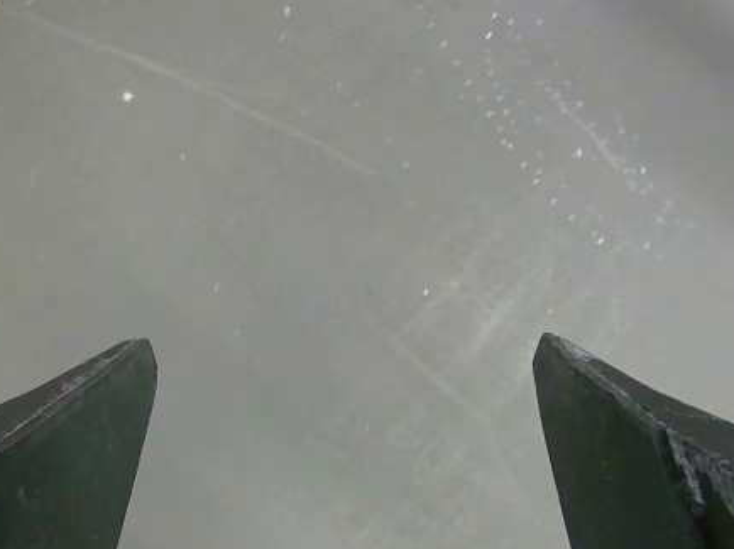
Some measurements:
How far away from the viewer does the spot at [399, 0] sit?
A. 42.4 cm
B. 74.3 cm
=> A. 42.4 cm
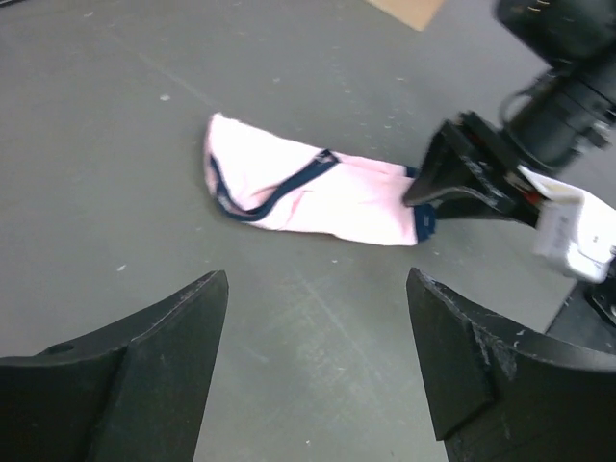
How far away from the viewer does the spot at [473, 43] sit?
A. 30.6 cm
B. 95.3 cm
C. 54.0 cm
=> C. 54.0 cm
